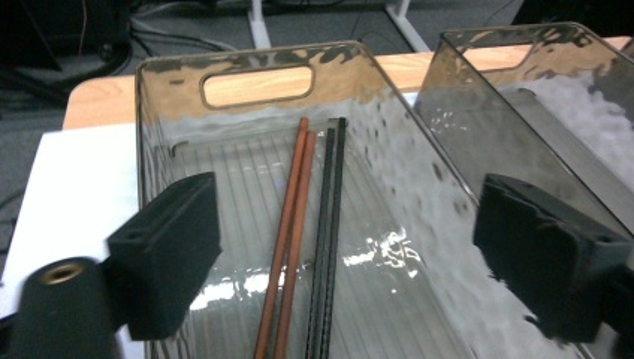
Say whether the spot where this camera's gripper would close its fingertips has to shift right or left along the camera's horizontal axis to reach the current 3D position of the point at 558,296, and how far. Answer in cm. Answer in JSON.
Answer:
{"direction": "right", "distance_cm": 4.1}

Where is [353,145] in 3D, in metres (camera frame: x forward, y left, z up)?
(0.277, -0.031, 0.029)

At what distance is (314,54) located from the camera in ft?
0.775

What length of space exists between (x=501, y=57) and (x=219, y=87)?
32.7cm

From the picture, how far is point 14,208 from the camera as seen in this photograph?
34.91 inches

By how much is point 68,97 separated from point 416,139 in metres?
1.280

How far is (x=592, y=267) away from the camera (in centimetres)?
6.2

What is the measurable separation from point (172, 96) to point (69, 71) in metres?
1.348

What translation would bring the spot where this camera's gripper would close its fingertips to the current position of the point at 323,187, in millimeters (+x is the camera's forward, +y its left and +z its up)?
(130, 5, 2)

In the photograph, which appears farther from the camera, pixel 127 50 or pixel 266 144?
pixel 127 50

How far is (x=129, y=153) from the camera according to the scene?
9.99 inches

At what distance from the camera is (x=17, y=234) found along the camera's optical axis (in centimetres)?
20.7

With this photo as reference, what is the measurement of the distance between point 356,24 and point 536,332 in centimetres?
173.8

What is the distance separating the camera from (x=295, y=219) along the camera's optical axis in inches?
8.71

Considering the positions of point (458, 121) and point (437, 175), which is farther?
point (458, 121)

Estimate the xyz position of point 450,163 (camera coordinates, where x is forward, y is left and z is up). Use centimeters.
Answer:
(17.6, -7.2, 0.9)

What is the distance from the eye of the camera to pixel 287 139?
27.5 cm

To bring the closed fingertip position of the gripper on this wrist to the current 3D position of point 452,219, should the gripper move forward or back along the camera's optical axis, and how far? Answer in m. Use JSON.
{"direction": "forward", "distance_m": 0.069}

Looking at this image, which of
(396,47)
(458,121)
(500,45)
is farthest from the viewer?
(396,47)

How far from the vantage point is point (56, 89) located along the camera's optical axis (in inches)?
41.55

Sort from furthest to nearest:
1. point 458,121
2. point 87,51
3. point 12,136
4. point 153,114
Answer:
point 87,51, point 12,136, point 458,121, point 153,114

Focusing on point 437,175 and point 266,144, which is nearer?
point 437,175

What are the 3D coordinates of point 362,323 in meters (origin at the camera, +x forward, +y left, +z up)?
(0.192, -0.027, -0.085)

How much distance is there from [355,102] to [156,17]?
1639 mm

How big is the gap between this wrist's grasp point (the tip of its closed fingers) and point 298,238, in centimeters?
10.7

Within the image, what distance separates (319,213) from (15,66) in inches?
50.11

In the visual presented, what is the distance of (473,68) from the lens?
235mm
